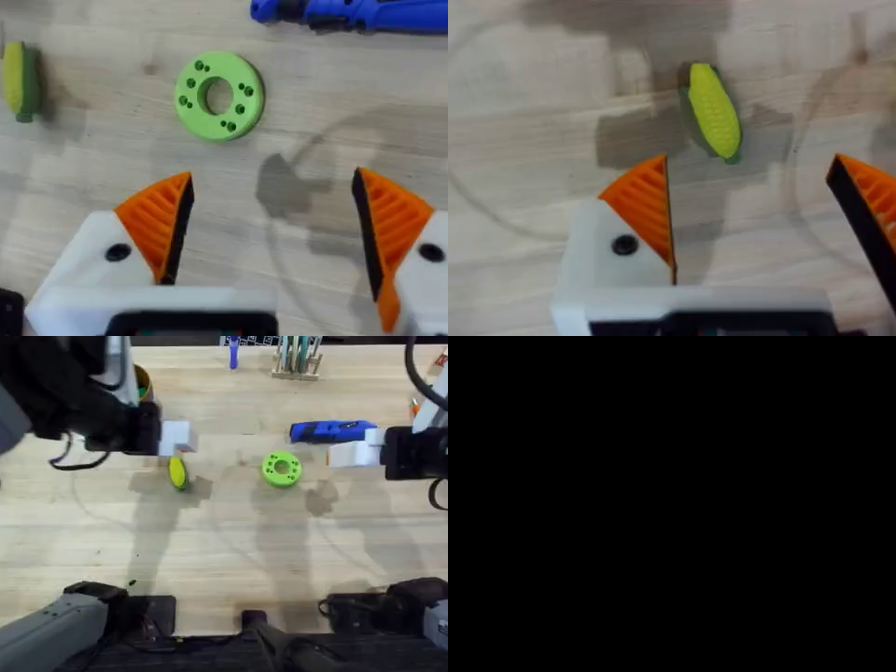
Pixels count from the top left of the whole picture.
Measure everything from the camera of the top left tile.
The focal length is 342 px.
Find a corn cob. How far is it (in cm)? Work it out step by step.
Pixel: (21, 78)
Endpoints: (19, 41), (23, 122)
Size in pixels = √((23 - 19)² + (122 - 41)²) = 81 px
Real size ≈ 9.1 cm
Distance = focal length × real size / size in pixels = 342 × 9.1 / 81 = 38.4 cm
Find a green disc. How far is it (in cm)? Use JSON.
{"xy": [220, 96], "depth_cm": 35.2}
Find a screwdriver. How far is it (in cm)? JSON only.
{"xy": [382, 14], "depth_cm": 28.0}
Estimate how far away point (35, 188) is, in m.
0.415
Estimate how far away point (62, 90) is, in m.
0.396
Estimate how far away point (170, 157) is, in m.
0.371
